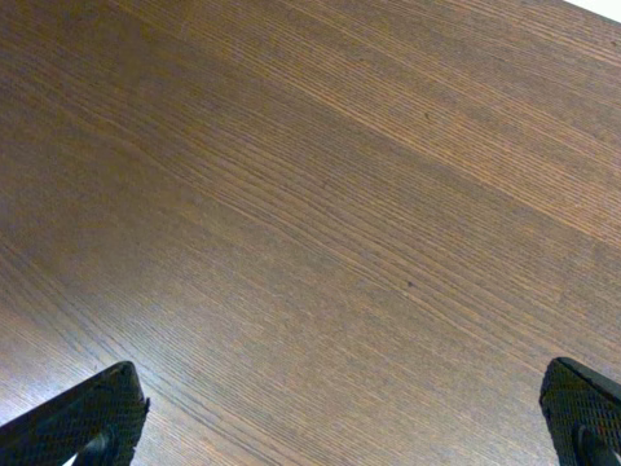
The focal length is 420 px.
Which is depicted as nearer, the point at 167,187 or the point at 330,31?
the point at 330,31

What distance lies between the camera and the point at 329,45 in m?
0.34

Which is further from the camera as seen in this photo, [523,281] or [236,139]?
[236,139]

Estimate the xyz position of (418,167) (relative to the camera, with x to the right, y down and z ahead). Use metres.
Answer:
(0.082, -0.050, 0.314)

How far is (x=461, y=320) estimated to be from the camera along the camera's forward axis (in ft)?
0.98

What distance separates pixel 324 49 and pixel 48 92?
0.821 ft

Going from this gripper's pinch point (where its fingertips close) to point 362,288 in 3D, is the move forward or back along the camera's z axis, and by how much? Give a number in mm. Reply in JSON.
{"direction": "forward", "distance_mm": 223}

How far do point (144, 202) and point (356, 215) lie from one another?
0.18 meters

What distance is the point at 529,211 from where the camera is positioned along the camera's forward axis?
0.29 meters

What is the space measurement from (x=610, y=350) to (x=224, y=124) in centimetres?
33.7

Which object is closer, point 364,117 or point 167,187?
point 364,117

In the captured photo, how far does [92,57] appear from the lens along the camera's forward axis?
0.39m

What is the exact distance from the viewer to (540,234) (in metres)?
0.29

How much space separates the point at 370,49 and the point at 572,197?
18.9 centimetres

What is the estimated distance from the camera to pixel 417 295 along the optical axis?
308mm

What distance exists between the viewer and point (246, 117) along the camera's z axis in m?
0.35

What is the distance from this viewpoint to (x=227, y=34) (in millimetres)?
357

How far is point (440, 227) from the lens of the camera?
30.8cm

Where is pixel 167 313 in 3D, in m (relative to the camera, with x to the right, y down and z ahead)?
(-0.116, 0.066, 0.353)

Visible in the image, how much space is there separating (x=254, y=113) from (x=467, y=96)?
0.17 meters

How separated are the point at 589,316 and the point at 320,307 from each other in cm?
19.5

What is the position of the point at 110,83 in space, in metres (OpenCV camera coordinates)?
(-0.172, -0.130, 0.379)

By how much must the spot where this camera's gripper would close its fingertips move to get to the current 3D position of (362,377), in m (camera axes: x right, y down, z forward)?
(0.032, 0.075, 0.219)

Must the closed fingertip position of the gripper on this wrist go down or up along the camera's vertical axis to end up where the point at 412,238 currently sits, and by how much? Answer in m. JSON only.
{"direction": "up", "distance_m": 0.030}

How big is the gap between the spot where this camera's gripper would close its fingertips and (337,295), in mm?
228
